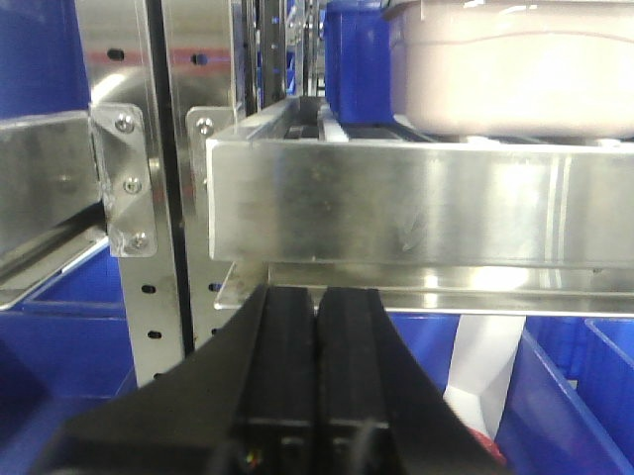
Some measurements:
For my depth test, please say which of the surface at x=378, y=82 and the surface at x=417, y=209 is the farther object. surface at x=378, y=82
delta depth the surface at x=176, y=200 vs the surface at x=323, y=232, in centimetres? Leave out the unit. 12.7
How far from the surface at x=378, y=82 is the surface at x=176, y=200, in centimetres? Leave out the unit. 35.1
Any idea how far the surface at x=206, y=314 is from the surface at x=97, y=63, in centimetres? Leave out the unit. 21.9
